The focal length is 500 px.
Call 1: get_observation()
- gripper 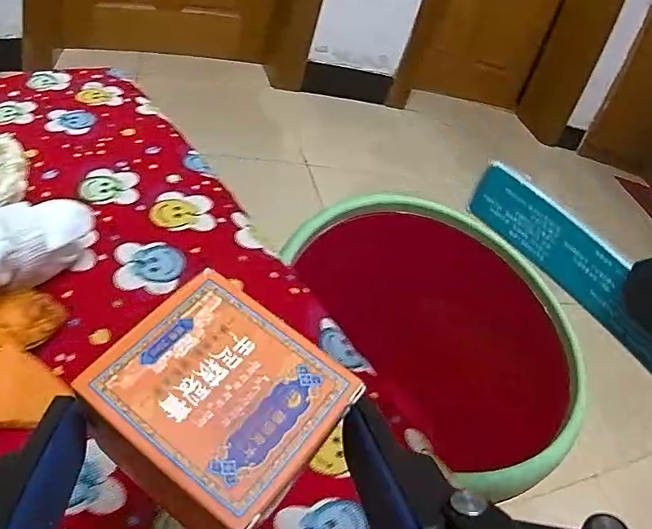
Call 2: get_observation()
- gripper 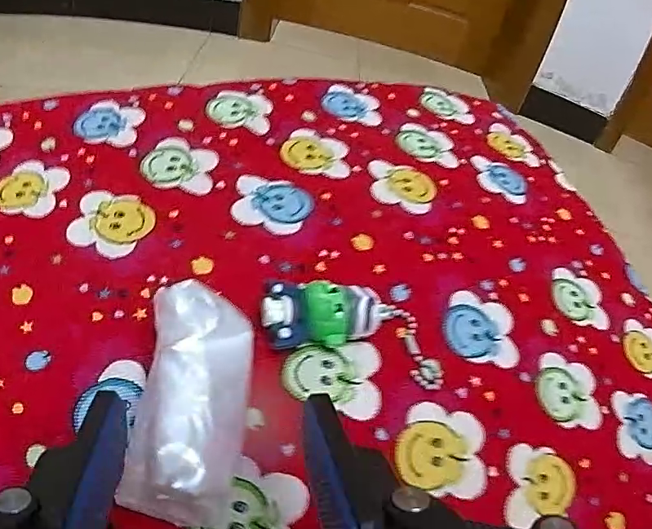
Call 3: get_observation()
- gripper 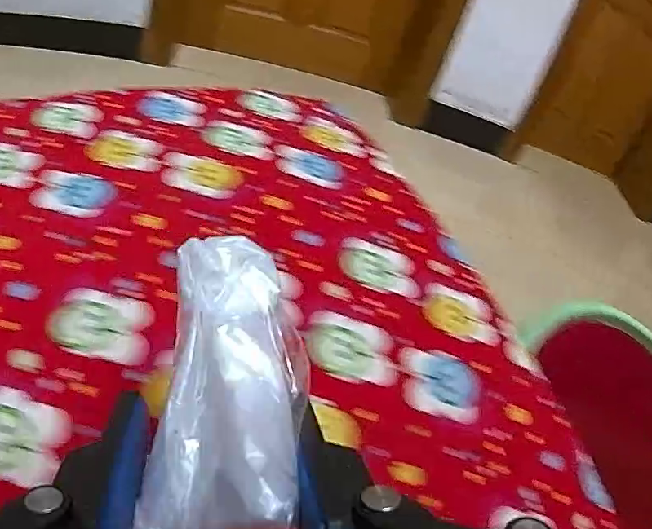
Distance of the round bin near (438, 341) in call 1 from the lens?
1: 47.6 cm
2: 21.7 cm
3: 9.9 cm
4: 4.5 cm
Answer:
1
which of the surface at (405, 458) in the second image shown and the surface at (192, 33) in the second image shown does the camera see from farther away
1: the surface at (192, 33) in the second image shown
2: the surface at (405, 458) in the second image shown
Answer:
1
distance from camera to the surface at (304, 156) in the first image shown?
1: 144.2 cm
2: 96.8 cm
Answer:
1
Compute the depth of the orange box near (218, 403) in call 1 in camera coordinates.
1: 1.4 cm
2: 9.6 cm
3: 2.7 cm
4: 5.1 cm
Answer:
2
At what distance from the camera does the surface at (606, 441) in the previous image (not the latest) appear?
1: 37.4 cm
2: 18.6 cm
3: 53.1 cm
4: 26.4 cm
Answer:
2
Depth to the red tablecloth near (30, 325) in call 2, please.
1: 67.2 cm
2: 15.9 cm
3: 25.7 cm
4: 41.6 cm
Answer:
2
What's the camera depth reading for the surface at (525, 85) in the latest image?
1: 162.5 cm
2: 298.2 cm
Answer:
1
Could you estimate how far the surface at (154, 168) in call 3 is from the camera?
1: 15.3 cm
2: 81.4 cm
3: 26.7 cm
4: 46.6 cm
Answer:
3
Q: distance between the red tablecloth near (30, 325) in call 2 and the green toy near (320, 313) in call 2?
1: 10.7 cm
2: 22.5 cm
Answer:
1
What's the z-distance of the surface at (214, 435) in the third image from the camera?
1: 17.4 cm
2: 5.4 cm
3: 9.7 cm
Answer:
3
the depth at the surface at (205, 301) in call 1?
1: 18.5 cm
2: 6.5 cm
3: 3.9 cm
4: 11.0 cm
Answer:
4
